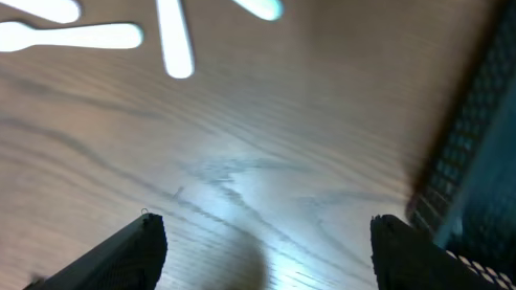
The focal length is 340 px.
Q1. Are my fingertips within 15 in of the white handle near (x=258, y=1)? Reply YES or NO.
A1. YES

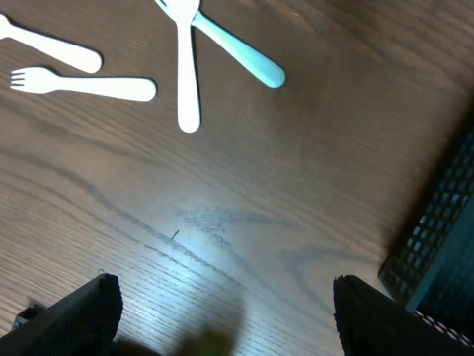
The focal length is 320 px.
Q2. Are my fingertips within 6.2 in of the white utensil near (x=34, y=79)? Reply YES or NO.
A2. NO

